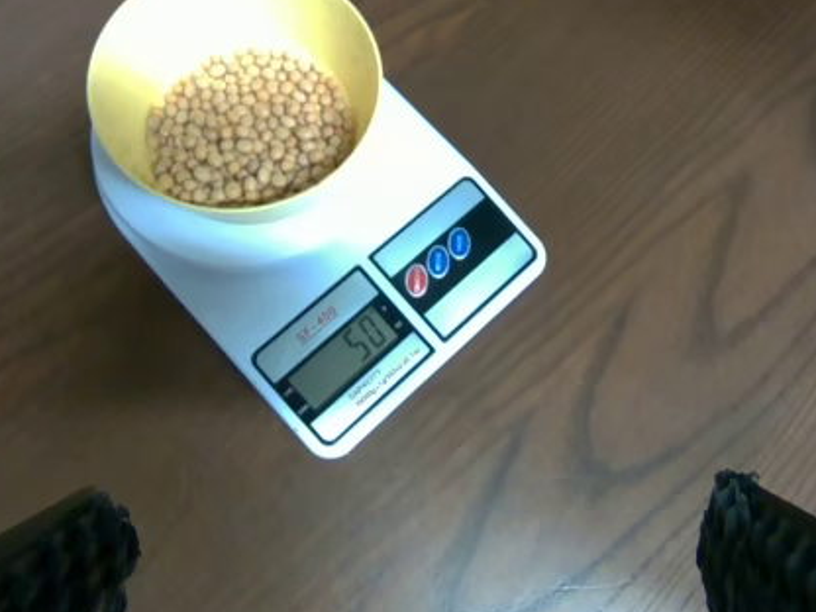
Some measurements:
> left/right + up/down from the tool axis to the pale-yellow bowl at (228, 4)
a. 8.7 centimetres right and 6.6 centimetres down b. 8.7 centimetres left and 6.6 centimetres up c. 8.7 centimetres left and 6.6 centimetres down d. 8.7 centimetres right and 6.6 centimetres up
b
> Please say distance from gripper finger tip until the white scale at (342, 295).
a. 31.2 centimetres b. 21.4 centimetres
b
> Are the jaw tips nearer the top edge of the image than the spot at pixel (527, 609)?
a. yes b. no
a
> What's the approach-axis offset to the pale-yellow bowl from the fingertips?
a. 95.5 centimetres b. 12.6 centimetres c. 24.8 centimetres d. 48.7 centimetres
c
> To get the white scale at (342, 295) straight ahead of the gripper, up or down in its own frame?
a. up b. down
b
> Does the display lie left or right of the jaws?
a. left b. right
a
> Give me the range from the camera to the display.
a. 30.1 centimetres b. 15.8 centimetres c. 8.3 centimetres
a
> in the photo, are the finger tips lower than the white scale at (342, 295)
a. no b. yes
b
